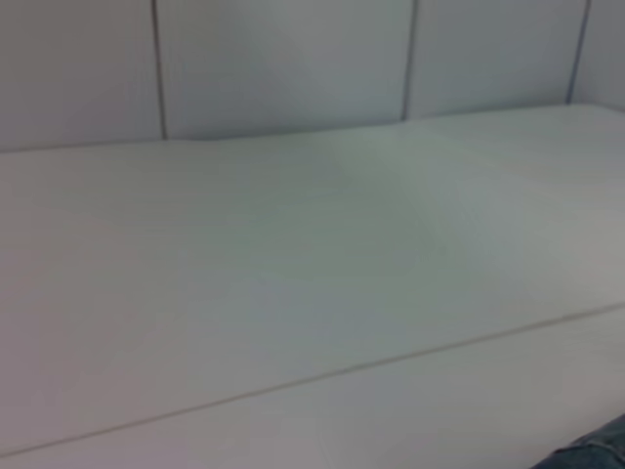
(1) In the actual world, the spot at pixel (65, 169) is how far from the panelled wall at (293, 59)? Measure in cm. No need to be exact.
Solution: Approx. 36 cm
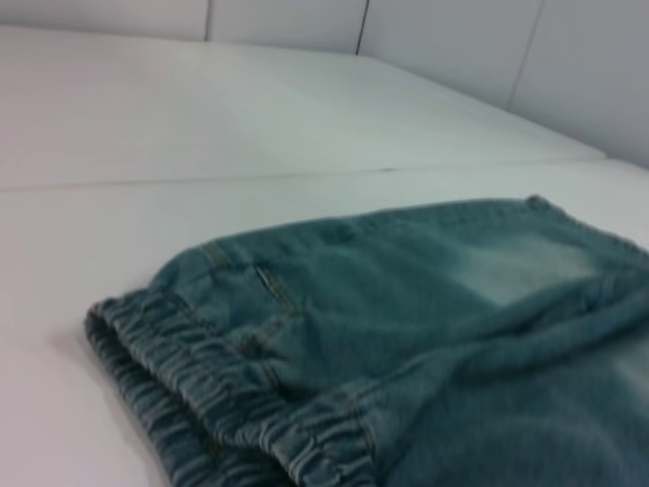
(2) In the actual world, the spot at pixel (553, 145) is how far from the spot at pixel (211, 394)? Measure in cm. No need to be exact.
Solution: Approx. 82 cm
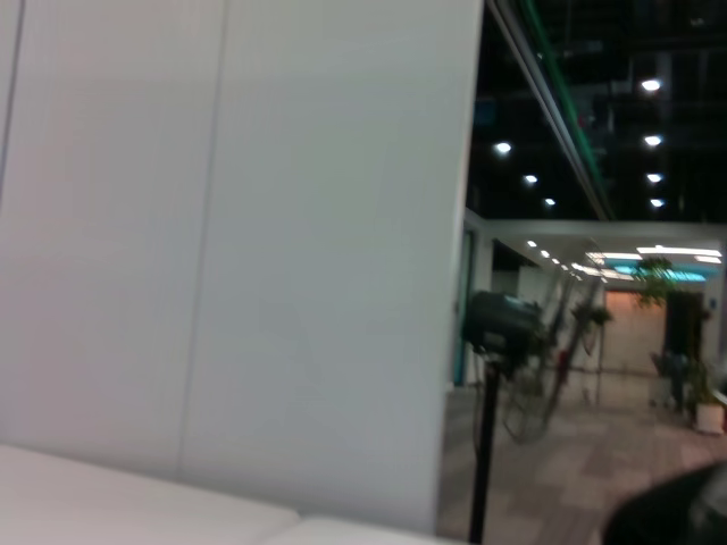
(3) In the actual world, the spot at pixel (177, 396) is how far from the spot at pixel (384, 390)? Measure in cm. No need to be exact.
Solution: Approx. 33 cm
